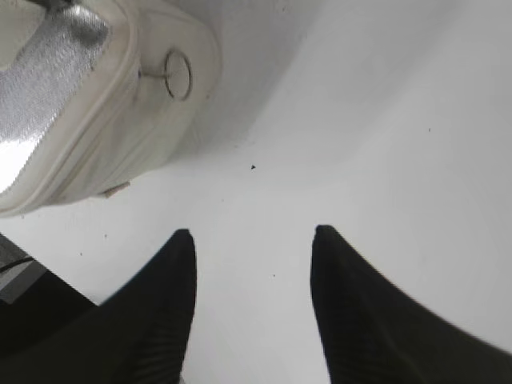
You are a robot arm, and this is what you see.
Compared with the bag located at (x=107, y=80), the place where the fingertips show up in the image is lower.
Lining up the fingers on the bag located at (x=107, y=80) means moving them 7cm to the left and 4cm up.
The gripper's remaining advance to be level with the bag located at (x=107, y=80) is 9cm.
